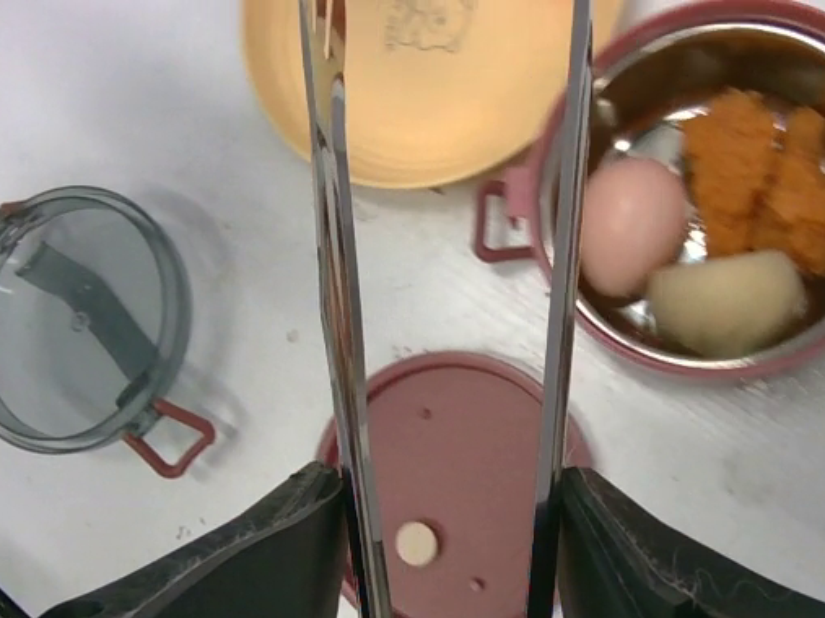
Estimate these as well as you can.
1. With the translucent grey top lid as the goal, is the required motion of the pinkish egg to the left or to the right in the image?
left
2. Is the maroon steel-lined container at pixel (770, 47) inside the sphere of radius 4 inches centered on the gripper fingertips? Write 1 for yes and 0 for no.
0
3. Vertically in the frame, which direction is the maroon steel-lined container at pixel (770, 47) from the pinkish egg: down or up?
up
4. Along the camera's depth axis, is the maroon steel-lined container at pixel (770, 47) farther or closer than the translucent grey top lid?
closer
